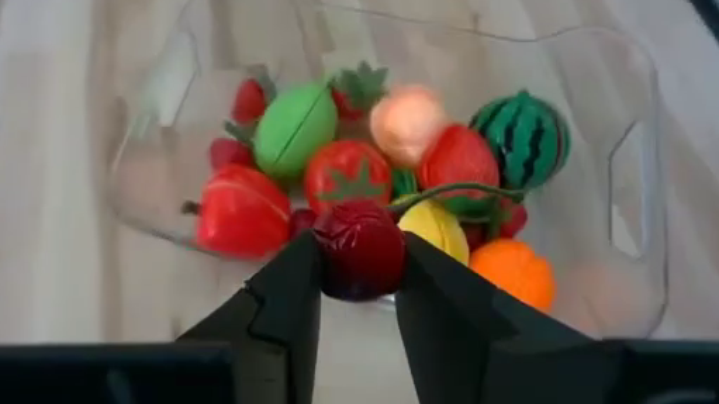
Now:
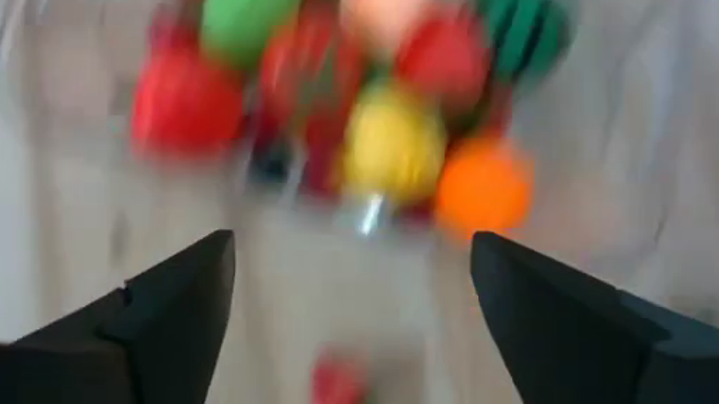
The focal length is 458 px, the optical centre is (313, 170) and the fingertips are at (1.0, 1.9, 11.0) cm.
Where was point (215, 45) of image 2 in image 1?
[267, 163]
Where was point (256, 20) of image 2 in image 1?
[300, 143]
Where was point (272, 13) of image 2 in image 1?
[312, 138]
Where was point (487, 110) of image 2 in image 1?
[504, 209]
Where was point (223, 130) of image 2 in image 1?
[275, 230]
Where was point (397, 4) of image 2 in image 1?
[417, 126]
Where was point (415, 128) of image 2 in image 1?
[442, 224]
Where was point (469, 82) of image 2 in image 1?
[485, 183]
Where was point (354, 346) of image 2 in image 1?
out of view
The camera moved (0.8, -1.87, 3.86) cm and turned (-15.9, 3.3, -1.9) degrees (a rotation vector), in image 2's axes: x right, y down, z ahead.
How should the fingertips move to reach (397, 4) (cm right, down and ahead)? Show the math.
Same point in image 1: (417, 126)
Lens distortion: small
Corrected for the turn = (417, 126) rotated by (15.9, -3.3, 1.9) degrees = (399, -5)
Shift in y = -5 - 4 = -9 px, too small to triangulate
Depth ~ 24.0 cm
Right of the camera = (x - centre x) * depth / focal length = (397 - 313) * 24.0 / 458 = 4.4 cm
Down from the camera = (y - centre y) * depth / focal length = (4 - 170) * 24.0 / 458 = -8.7 cm
Offset = (right, down, depth) - fingertips = (4.4, -8.7, 24.0) - (1.0, 1.9, 11.0) = (3.4, -10.6, 13.0) cm
Between the fingers? no
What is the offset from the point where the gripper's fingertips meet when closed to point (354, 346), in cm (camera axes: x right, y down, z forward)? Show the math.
Same point in image 1: out of view, so can't triangulate
Depth ~ 25.3 cm
Right of the camera = (x - centre x) * depth / focal length = (354 - 313) * 25.3 / 458 = 2.3 cm
Down from the camera = (y - centre y) * depth / focal length = (346 - 170) * 25.3 / 458 = 9.7 cm
Offset = (right, down, depth) - fingertips = (2.3, 9.7, 25.3) - (1.0, 1.9, 11.0) = (1.3, 7.8, 14.3) cm
Between the fingers? no
